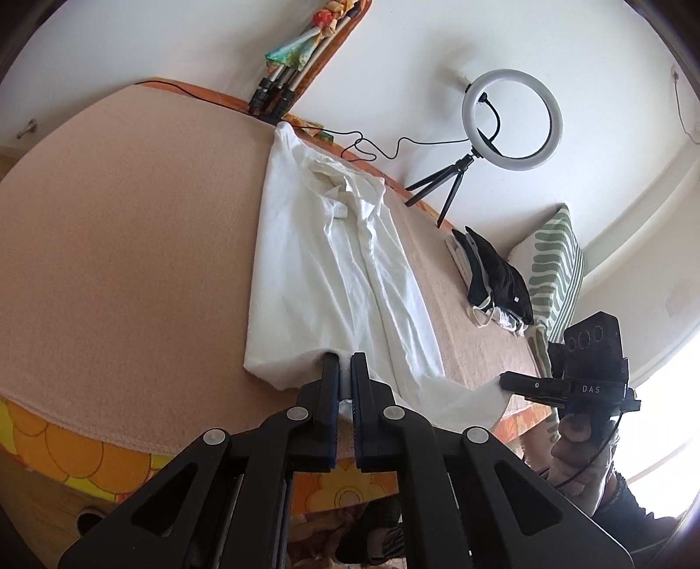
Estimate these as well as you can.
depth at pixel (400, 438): 7 cm
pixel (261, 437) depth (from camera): 7 cm
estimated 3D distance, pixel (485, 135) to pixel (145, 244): 77 cm
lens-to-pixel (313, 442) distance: 7 cm
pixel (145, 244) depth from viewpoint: 17 cm
